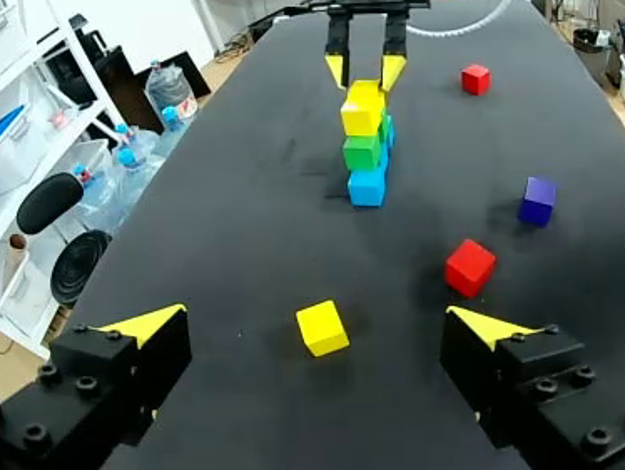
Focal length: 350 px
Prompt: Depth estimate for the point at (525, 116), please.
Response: Approximately 14.9 in.

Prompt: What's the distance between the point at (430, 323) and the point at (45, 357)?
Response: Approximately 65.4 in.

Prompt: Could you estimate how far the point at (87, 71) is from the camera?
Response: Approximately 49.6 in.

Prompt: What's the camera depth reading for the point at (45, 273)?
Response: Approximately 47.2 in.

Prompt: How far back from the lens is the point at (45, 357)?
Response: Approximately 46.7 in.

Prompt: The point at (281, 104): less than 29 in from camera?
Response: Yes.

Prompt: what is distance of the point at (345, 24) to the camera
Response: Approximately 13.1 in.

